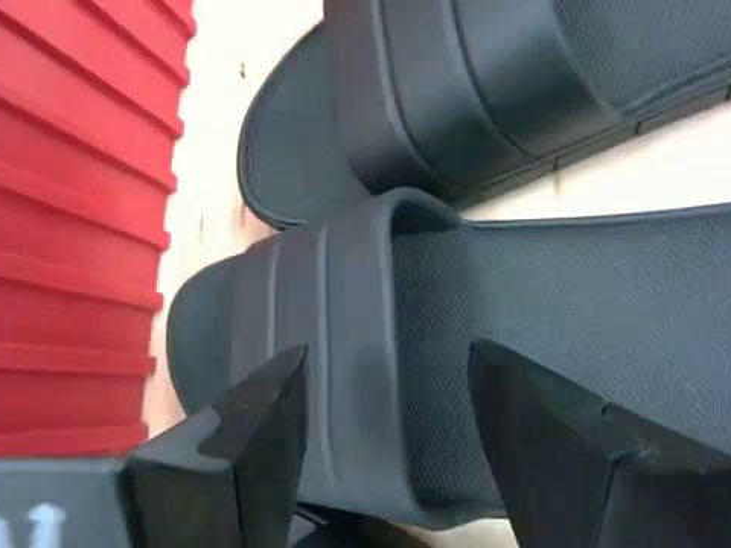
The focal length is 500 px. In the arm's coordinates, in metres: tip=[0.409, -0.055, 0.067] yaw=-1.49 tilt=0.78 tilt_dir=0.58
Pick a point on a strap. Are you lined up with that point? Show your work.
Strap: pixel (312, 296)
Going straight down, the gripper lands at: (449, 384)
Offset right in the picture ~ -0.031 m
Offset up in the picture ~ 0.025 m
Picture right, in the arm's axes = (cos(yaw), sin(yaw)) = (cos(-1.49), sin(-1.49)) = (0.081, -0.997)
Picture up, in the arm's axes = (-sin(yaw), cos(yaw)) = (0.997, 0.081)
Move = offset right * picture right + offset up * picture up = -0.031 * (0.081, -0.997) + 0.025 * (0.997, 0.081) = (0.022, 0.033) m
Goal = tip + move = (0.409, -0.055) + (0.022, 0.033) = (0.431, -0.022) m
Length of the move = sqrt(0.022**2 + 0.033**2) = 0.040 m
Lined up (within 0.02 m)? 0.040 >= 0.02, so no
